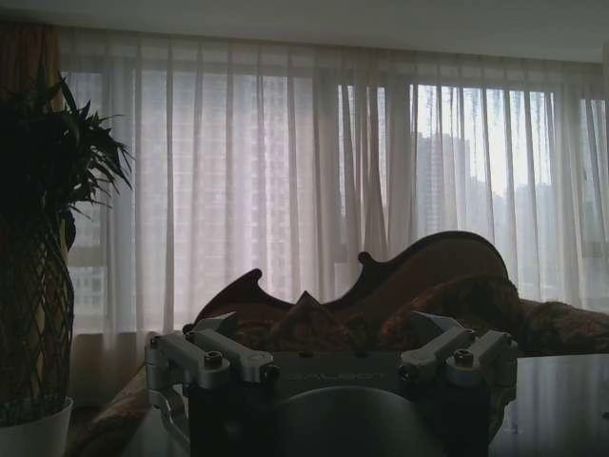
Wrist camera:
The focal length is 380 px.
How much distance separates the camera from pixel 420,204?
2.59 m

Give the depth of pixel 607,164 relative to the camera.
2.72 m

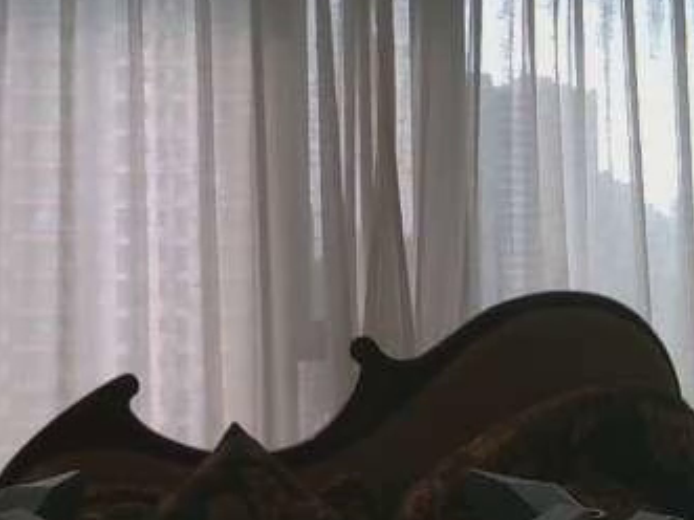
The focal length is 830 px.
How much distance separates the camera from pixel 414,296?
2.59 m

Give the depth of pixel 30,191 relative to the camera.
2.28 m

